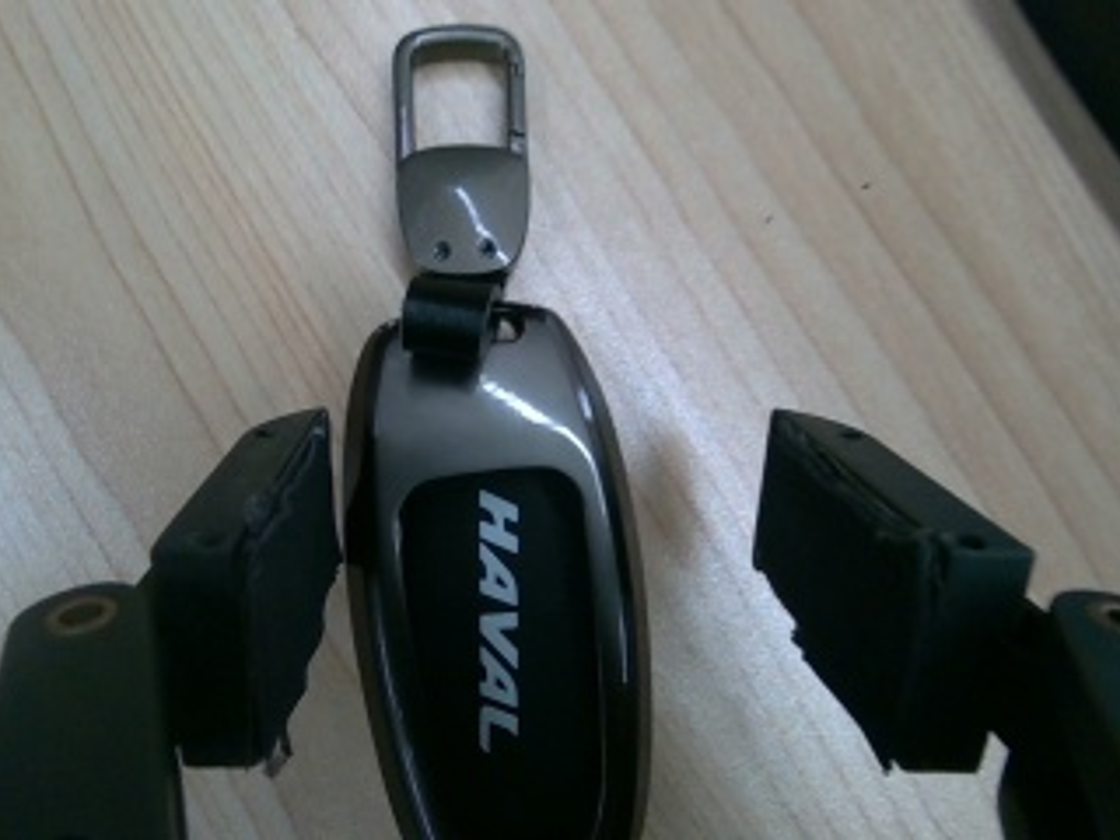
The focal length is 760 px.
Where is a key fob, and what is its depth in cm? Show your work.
Pixel: (491, 540)
Edges: (353, 589), (638, 563)
Apparent size = sqrt((638 - 353)**2 + (589 - 563)**2) = 286 px
Physical size ~ 3.9 cm
Depth = focal length * physical size / apparent size = 760 * 3.9 / 286 = 10.4 cm
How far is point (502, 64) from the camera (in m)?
0.128
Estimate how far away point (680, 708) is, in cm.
12.1
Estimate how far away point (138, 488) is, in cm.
12.0
